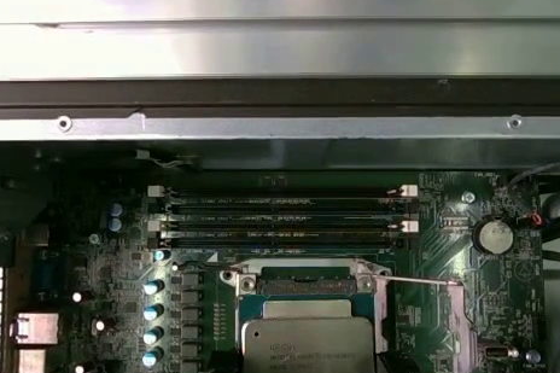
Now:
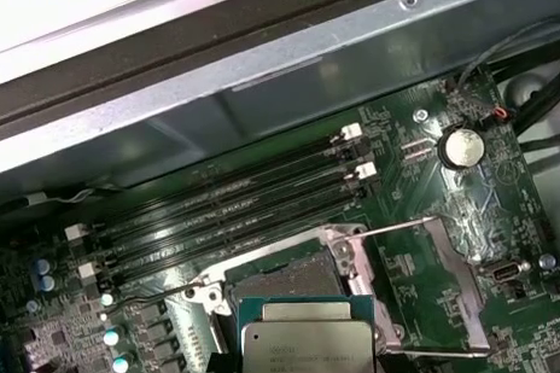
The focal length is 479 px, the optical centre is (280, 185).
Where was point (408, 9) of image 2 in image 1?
[511, 128]
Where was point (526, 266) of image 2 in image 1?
[515, 353]
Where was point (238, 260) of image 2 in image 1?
[276, 262]
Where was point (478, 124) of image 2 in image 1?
[514, 222]
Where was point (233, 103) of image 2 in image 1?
[339, 140]
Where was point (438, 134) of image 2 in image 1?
[478, 218]
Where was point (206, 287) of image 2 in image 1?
[243, 275]
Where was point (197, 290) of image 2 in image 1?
[234, 275]
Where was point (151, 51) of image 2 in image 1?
[325, 94]
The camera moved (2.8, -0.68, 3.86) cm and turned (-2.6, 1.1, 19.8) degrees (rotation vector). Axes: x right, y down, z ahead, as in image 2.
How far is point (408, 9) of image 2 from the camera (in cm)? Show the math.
In image 1: (511, 128)
Lens distortion: small
Corrected for the turn = (511, 128) rotated by (2.6, -1.1, -19.8) degrees = (466, 33)
Disparity in x = 466 - 408 = 58 px
Pixels from centre = 466 - 280 = 186 px
Depth = (focal length * move right - pixels from centre * move ahead) / disparity = (479 * 2.8 - 186 * 3.86) / 58 = (1341.2 - 717.96) / 58 = 623.24 / 58 = 10.7 cm
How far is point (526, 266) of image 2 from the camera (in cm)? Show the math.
In image 1: (515, 353)
Lens distortion: small
Corrected for the turn = (515, 353) rotated by (2.6, -1.1, -19.8) degrees = (540, 242)
Disparity in y = 242 - 266 = -24 px
Pixels from centre = 242 - 185 = 57 px
Depth = (focal length * move down - pixels from centre * move ahead) / disparity = (479 * (-0.68) - 57 * 3.86) / (-24) = (-325.72 - 220.02) / (-24) = -545.74 / (-24) = 22.7 cm
